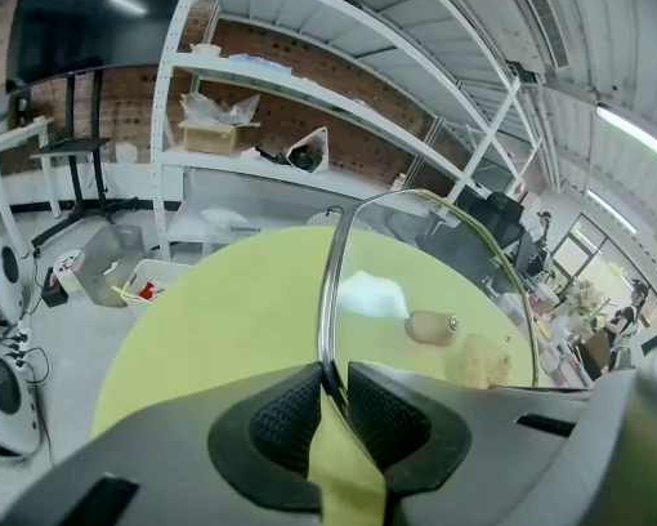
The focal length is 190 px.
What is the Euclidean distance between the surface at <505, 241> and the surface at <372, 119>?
1.414 metres
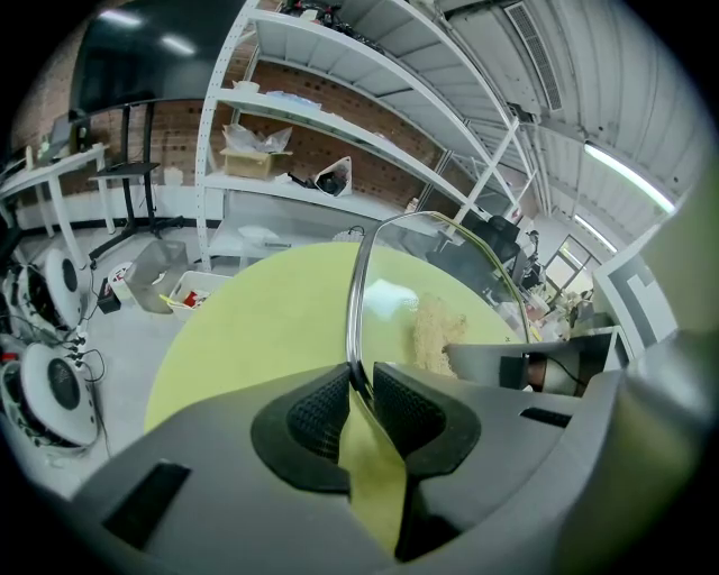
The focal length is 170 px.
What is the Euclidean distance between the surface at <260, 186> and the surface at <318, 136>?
0.852 metres
